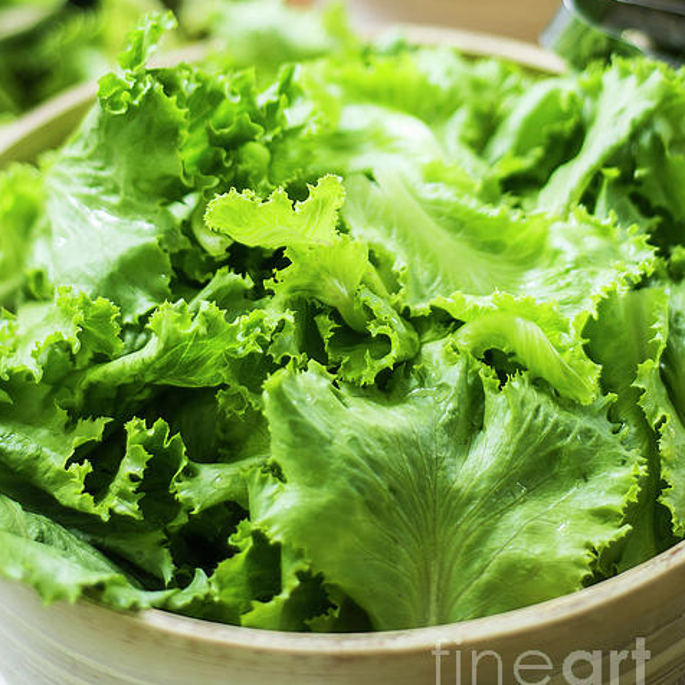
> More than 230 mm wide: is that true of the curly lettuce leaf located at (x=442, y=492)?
No.
